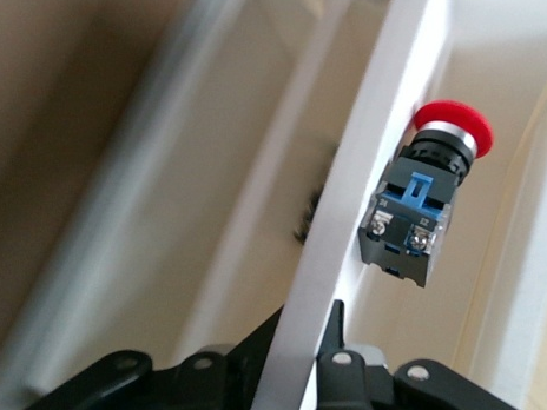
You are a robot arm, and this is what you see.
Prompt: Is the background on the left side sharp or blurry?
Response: The background on the left is blurry.

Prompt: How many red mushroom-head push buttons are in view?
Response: There is one red mushroom-head push button.

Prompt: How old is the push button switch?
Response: I can't tell the switch's age from the photo.

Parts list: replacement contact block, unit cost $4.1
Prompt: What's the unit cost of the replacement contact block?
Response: $4.1 per unit

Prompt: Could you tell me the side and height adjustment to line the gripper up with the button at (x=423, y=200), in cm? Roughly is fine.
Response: Shift 4 cm to the right and 5 cm up.

